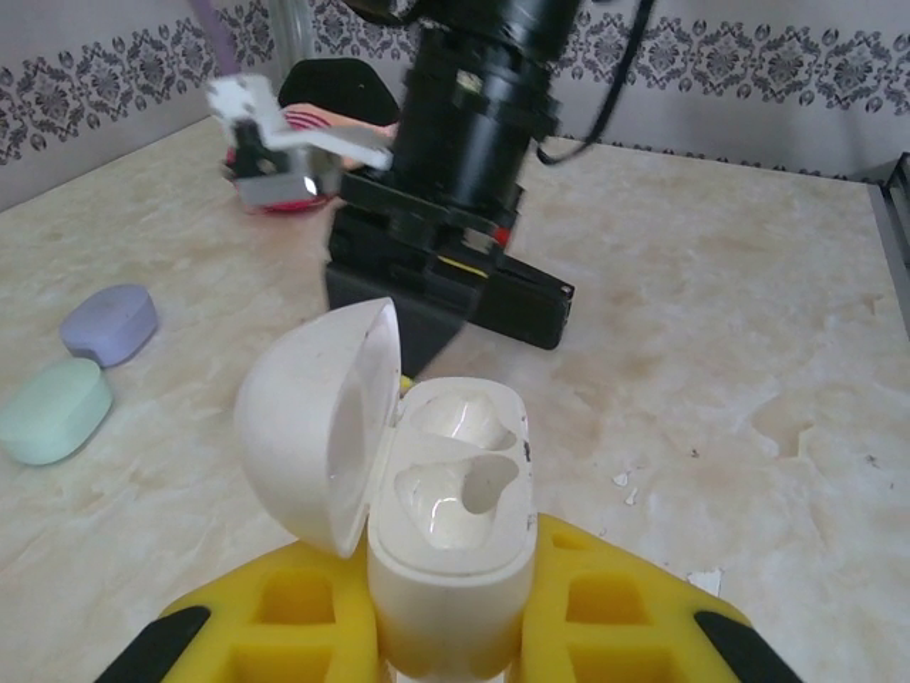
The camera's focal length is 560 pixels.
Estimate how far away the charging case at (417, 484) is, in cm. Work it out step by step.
True size ~ 4.4 cm
Endpoints: (294, 331), (521, 612)
Size in pixels = sqrt((521 - 294)**2 + (612 - 331)**2) = 361 px
Distance = focal length * true size / size in pixels = 560 * 4.4 / 361 = 6.8 cm
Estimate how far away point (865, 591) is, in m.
0.227
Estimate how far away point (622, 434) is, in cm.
29.2
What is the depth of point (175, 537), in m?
0.251
